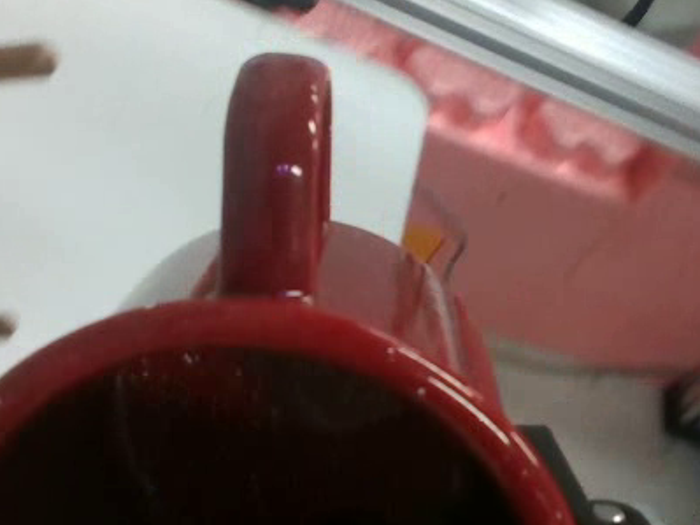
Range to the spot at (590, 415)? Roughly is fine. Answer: approximately 1.41 meters
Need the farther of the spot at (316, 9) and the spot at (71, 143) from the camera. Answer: the spot at (316, 9)
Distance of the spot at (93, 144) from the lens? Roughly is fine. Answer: approximately 0.61 meters
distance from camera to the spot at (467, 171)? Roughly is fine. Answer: approximately 1.15 meters
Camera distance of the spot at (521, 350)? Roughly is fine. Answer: approximately 1.42 meters
